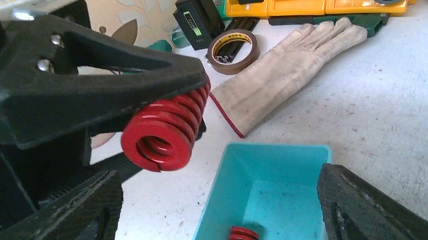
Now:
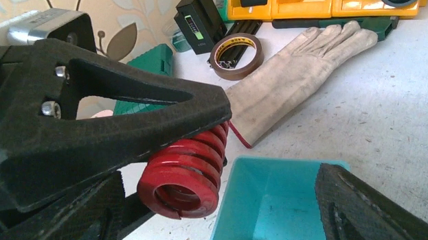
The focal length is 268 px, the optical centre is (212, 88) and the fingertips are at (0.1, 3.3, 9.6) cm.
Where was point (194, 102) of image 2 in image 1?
[172, 69]
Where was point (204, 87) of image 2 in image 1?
[183, 58]
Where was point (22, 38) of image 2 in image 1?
[23, 18]
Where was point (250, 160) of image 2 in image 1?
[241, 145]
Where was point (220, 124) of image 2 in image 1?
[197, 90]
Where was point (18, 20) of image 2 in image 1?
[21, 3]
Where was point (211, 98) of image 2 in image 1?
[188, 66]
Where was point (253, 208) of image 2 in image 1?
[244, 192]
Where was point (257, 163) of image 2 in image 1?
[247, 149]
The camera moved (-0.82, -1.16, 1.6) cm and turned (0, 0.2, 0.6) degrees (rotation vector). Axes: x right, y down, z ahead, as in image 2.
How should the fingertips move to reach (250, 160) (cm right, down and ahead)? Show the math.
In image 1: (241, 145)
Lens distortion: small
Without the rotation = (241, 145) rotated by (0, -0.2, -0.6) degrees = (241, 145)
Shift in y = 145 - 160 = -15 px
Pixels from centre = 145 - 88 = 57 px
Depth = (focal length * move down - pixels from centre * move ahead) / shift = (268 * (-1.16) - 57 * 1.6) / (-15) = (-310.88 - 91.2) / (-15) = -402.08 / (-15) = 26.8 cm
Right of the camera = (x - centre x) * depth / focal length = (250 - 212) * 26.8 / 268 = 3.8 cm
Down from the camera = (y - centre y) * depth / focal length = (160 - 88) * 26.8 / 268 = 7.2 cm
Offset = (right, down, depth) - fingertips = (3.8, 7.2, 26.8) - (0.1, 3.3, 9.6) = (3.7, 3.9, 17.2) cm
Would the fingertips close on that exact spot? no
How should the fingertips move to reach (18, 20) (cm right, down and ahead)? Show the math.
In image 1: (21, 3)
Lens distortion: too large to triangulate
Depth ≈ 13.5 cm
Right of the camera = (x - centre x) * depth / focal length = (18 - 212) * 13.5 / 268 = -9.8 cm
Down from the camera = (y - centre y) * depth / focal length = (20 - 88) * 13.5 / 268 = -3.4 cm
Offset = (right, down, depth) - fingertips = (-9.8, -3.4, 13.5) - (0.1, 3.3, 9.6) = (-9.9, -6.7, 3.9) cm
Would the fingertips close on that exact spot? no
